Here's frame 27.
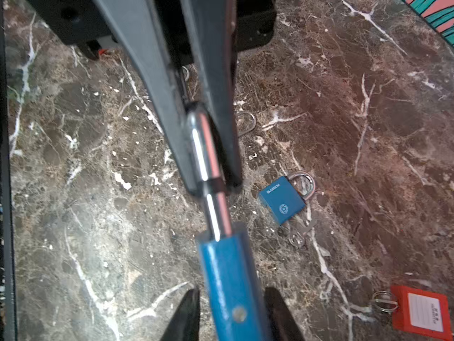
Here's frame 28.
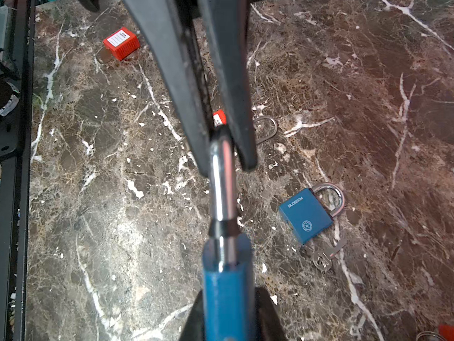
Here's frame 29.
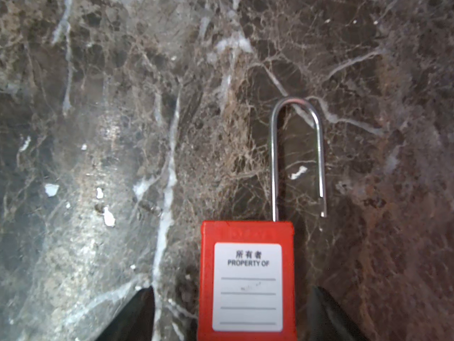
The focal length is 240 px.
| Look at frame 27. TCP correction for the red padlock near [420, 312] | 0.192 meters to the right and 0.145 meters down |
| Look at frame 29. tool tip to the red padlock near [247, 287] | 0.009 meters |
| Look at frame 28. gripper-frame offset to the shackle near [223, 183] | 0.001 meters to the left, 0.054 meters up and 0.007 meters back |
